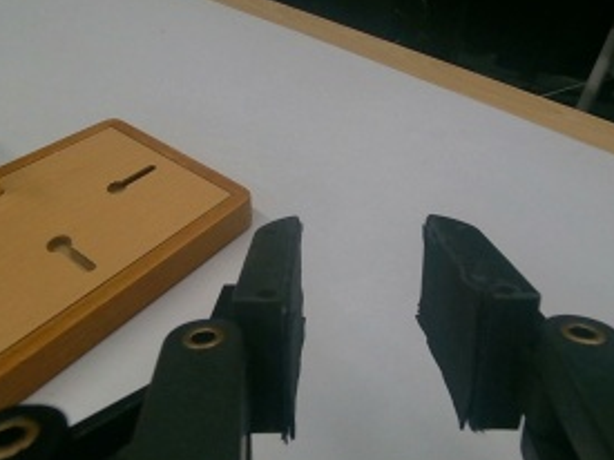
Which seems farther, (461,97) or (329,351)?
(461,97)

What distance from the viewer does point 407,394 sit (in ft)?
0.66

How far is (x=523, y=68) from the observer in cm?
192.9

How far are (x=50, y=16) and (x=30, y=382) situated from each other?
415mm

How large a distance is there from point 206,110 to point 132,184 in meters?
0.12

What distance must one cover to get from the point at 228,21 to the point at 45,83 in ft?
0.64

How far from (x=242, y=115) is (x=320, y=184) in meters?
0.10

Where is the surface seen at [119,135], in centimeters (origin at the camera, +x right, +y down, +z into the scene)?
(-11.3, -5.7, 29.5)

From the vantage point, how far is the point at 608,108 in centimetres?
169.2

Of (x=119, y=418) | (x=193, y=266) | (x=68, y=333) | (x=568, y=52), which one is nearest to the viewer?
(x=119, y=418)

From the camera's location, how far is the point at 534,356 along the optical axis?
0.07 m

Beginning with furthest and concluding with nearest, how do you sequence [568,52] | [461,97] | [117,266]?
[568,52], [461,97], [117,266]

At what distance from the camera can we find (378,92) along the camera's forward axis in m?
0.40

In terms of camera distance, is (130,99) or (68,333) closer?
(68,333)

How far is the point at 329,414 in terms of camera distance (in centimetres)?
19.3

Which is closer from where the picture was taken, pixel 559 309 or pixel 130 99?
pixel 559 309

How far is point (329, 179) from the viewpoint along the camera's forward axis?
1.001ft

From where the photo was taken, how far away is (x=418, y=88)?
0.40 metres

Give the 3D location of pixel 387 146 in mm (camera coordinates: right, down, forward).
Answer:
(56, -59, 337)

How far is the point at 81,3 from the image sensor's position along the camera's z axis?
50.6 centimetres

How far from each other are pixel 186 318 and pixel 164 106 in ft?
0.65

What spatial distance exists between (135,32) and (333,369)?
1.294 feet

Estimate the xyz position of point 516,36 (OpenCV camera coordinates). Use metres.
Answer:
(0.827, -0.761, 1.865)
